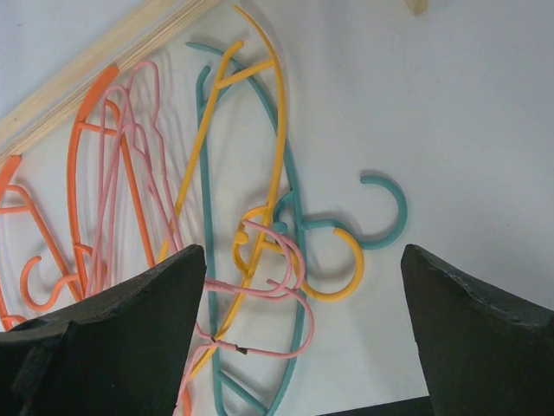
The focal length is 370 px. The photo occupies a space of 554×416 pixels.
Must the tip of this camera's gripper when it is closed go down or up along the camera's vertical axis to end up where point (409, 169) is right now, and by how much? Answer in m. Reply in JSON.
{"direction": "up", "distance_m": 0.047}

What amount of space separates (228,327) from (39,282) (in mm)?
250

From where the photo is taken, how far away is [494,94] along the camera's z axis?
0.868 feet

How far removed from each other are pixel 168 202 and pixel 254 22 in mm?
186

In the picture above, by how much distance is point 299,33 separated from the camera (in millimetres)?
335

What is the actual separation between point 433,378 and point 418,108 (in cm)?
22.9

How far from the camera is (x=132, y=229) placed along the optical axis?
1.292 feet

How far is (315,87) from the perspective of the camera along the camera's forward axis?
0.324 meters

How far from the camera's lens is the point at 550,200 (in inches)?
9.61

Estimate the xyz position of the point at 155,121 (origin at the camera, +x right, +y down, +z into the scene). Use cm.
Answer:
(-12.4, -8.8, 39.3)

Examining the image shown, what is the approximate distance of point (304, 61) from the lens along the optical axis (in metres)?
0.331

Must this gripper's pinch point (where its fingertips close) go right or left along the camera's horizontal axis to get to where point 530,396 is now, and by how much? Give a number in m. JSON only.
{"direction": "right", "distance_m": 0.034}

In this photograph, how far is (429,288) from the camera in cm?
11.2

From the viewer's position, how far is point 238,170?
0.349 m

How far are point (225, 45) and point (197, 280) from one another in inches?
11.45

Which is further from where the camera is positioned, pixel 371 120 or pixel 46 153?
pixel 46 153

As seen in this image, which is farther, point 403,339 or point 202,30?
point 202,30

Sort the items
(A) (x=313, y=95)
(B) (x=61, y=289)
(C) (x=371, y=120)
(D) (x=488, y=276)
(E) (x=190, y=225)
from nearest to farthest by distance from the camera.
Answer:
(D) (x=488, y=276)
(C) (x=371, y=120)
(A) (x=313, y=95)
(E) (x=190, y=225)
(B) (x=61, y=289)

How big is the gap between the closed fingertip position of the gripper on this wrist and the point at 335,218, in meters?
0.163

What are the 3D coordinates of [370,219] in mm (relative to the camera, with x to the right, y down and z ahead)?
(75, 9, 295)

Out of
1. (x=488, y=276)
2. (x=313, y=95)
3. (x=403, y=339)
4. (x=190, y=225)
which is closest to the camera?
(x=488, y=276)

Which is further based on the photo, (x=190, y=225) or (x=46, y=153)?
(x=46, y=153)

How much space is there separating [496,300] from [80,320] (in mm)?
93

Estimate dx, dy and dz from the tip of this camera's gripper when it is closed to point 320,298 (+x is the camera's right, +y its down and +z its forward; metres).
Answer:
(0.026, 0.057, 0.155)

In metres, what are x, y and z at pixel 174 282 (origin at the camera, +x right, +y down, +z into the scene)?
(-0.031, 0.023, 0.116)

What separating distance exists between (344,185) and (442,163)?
0.079m

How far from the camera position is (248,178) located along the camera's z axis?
1.129 feet
